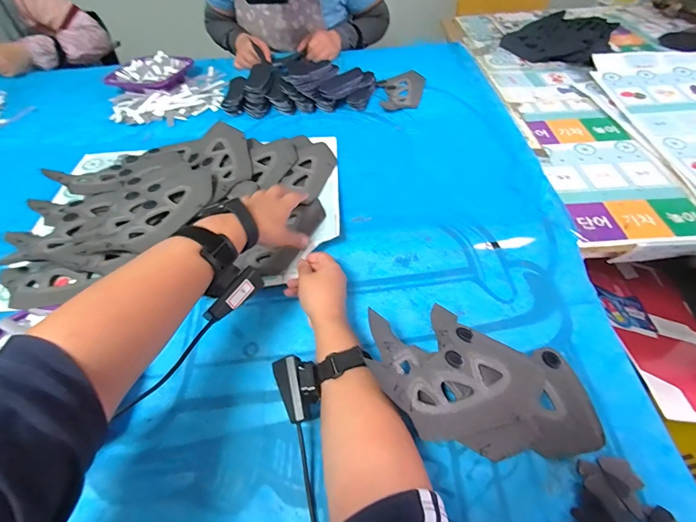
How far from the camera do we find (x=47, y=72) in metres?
1.089

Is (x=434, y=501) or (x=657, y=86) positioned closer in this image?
(x=434, y=501)

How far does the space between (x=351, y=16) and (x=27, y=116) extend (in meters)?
0.971

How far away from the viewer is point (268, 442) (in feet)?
1.308

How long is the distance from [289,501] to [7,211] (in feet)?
2.277

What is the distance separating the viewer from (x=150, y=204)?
0.597 m

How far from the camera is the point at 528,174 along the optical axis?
0.652 meters

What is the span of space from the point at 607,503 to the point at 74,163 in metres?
1.009

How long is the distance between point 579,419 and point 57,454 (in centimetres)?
46.4

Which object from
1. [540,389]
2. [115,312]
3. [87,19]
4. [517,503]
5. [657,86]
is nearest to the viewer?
[115,312]

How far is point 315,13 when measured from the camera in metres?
1.053

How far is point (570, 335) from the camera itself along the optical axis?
46.3cm

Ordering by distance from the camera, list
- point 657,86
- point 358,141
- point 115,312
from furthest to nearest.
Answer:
point 657,86
point 358,141
point 115,312

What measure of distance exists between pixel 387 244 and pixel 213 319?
0.297m

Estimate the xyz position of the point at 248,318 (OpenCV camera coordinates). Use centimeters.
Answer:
(-13.7, 7.9, 49.4)

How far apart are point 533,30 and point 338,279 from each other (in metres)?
1.086

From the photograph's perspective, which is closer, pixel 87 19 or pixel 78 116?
pixel 78 116

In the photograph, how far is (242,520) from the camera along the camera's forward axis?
352 millimetres

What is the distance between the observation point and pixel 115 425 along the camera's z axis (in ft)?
1.360

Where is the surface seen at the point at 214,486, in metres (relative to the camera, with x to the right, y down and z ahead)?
(-0.139, 0.234, 0.373)

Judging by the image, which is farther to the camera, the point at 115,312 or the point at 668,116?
the point at 668,116

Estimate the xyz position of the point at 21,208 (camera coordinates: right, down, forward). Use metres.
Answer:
(-0.578, -0.093, 0.636)

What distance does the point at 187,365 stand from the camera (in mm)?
460
